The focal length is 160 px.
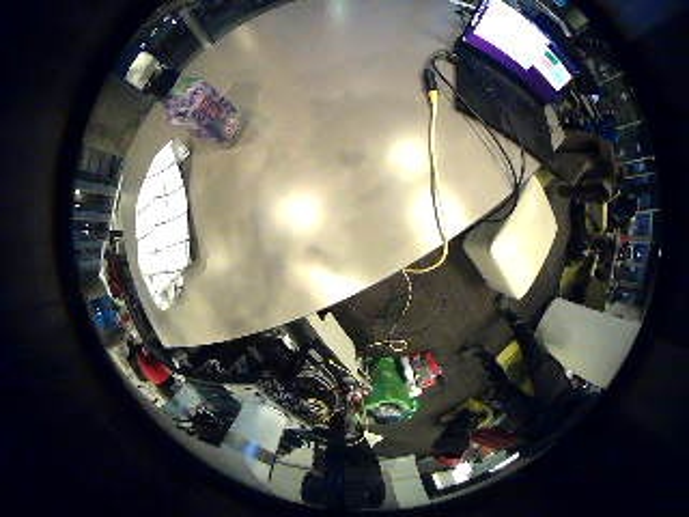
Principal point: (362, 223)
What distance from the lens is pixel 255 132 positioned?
0.234m

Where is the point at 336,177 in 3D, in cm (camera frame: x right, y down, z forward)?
(-4.6, -6.1, 24.4)

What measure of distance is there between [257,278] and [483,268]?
43.20 inches

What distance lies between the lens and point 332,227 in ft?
0.795

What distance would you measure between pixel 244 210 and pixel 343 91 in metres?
0.273

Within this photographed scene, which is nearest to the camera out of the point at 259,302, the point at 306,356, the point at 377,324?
the point at 259,302

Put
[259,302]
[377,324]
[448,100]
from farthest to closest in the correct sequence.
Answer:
[377,324] → [448,100] → [259,302]

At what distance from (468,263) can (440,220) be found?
1009mm

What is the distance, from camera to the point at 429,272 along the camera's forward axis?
38.61 inches

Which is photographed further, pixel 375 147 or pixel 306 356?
pixel 306 356

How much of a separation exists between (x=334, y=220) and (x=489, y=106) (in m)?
0.414

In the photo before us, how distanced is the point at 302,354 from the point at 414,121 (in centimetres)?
90.5

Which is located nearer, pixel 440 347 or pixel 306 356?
pixel 306 356

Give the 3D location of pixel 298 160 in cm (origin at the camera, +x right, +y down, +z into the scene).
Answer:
(-11.1, -9.1, 23.9)

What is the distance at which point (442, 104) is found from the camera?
260mm

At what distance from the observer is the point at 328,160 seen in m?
0.243

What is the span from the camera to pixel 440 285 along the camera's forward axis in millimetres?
985

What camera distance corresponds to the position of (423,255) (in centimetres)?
25.2

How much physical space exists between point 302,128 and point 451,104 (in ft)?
0.954

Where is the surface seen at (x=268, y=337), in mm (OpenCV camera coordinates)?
(-425, 515, 517)

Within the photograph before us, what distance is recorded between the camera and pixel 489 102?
10.12 inches

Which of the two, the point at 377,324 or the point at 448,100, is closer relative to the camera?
the point at 448,100

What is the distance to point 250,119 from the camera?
0.233m
